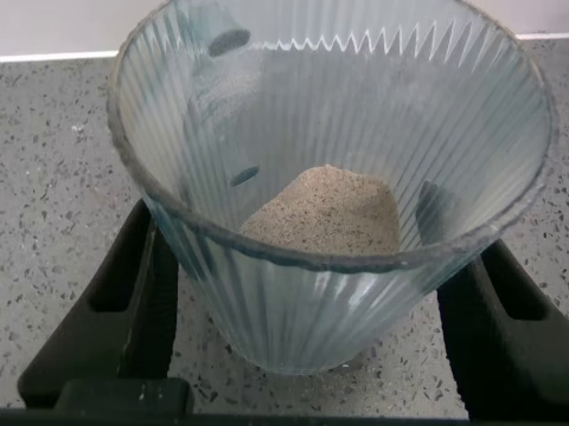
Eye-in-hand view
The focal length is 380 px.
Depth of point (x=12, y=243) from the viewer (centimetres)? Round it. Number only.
18
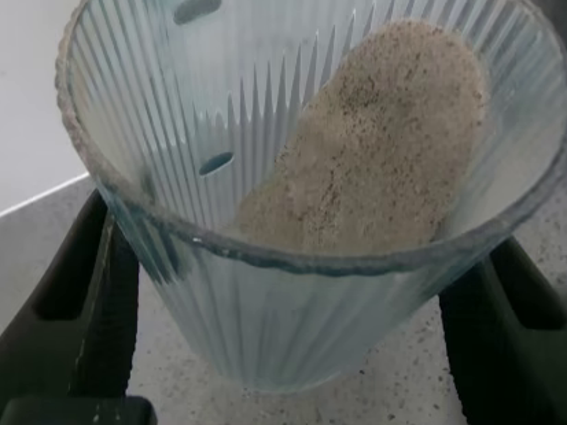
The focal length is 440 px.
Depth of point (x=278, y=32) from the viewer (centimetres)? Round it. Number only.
13
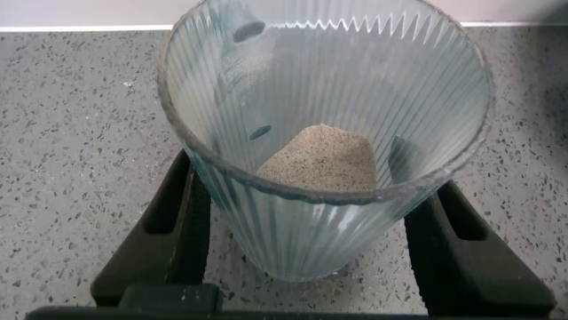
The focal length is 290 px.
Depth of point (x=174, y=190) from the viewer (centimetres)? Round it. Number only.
9
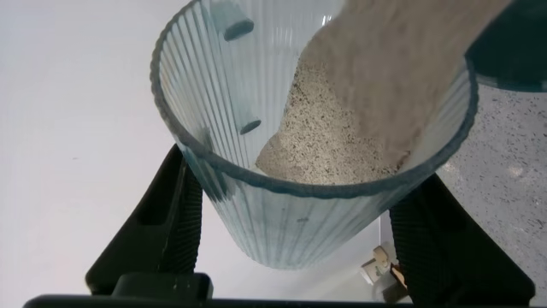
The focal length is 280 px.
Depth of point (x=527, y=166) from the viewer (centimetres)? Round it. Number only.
24
